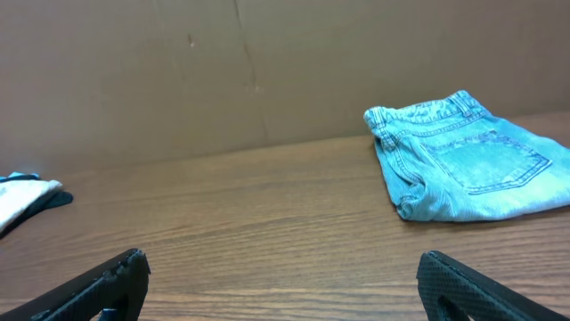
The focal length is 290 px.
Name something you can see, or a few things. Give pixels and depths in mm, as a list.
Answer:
- brown wall [268,71]: 574 mm

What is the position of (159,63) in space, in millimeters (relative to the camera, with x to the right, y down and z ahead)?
(-244, -191, 573)

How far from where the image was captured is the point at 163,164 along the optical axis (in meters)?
0.67

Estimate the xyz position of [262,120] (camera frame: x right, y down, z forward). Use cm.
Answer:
(-4.4, -8.3, 62.6)

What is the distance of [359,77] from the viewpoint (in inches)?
22.46

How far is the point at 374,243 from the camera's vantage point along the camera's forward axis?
13.37 inches

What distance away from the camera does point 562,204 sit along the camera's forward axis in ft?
1.07

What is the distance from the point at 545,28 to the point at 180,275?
0.72 meters

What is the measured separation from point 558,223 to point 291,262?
300 mm

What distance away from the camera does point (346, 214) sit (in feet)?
1.29

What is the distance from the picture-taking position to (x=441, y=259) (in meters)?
0.08

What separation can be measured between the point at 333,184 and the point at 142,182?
395 millimetres

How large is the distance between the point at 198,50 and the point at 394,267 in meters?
0.50

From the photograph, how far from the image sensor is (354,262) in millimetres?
319

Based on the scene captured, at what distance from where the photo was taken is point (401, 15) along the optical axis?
51.3 cm

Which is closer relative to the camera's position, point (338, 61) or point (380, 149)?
point (380, 149)

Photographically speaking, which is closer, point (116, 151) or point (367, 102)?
point (367, 102)

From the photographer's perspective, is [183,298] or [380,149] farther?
[380,149]
